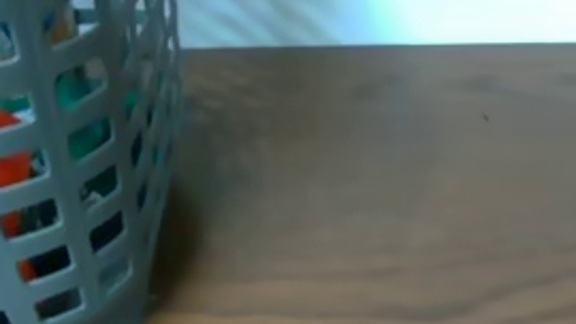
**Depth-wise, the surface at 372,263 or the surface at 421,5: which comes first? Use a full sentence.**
Comparing how far the surface at 372,263 and the surface at 421,5 are from the camera, the nearer is the surface at 372,263.

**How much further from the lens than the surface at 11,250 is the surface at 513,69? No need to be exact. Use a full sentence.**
The additional distance from the camera to the surface at 513,69, beyond the surface at 11,250, is 11 inches.

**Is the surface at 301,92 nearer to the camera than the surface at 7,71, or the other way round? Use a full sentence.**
Of the surface at 7,71 and the surface at 301,92, the camera is closer to the surface at 7,71.

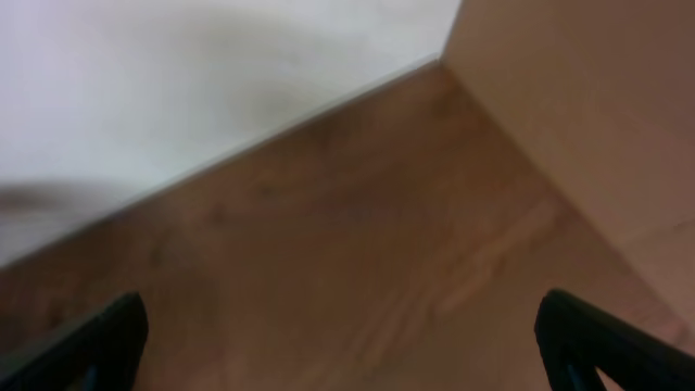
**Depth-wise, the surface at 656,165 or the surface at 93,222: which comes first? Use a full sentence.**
Comparing how far the surface at 656,165 and the surface at 93,222 are from the camera, the nearer is the surface at 656,165.

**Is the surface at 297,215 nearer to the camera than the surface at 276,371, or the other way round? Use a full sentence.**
Of the surface at 276,371 and the surface at 297,215, the camera is closer to the surface at 276,371.

